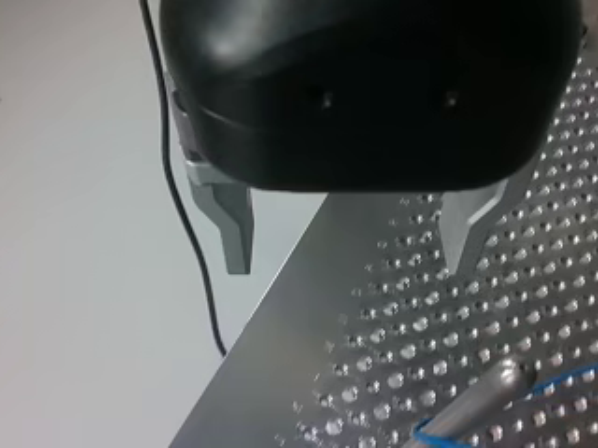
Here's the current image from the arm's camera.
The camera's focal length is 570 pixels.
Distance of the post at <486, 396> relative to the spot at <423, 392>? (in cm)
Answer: I'd say 15.0 cm.
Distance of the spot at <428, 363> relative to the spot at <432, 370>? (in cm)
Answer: I'd say 0.5 cm.
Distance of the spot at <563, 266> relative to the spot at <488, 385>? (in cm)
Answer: I'd say 23.2 cm.
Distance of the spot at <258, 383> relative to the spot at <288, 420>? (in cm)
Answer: I'd say 2.7 cm.
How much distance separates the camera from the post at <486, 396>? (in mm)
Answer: About 180 mm from the camera.
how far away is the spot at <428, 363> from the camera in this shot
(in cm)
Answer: It's roughly 33.4 cm from the lens.
